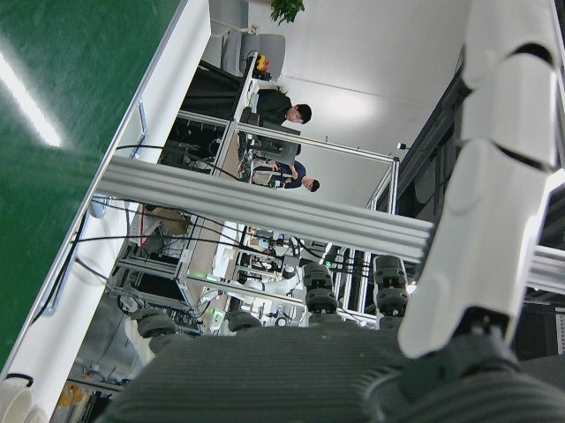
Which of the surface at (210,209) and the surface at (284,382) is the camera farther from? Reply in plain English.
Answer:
Looks like the surface at (210,209).
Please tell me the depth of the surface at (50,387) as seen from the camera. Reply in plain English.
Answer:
It's 104.4 cm away.
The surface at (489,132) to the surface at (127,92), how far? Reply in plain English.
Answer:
It comes to 48.3 cm.
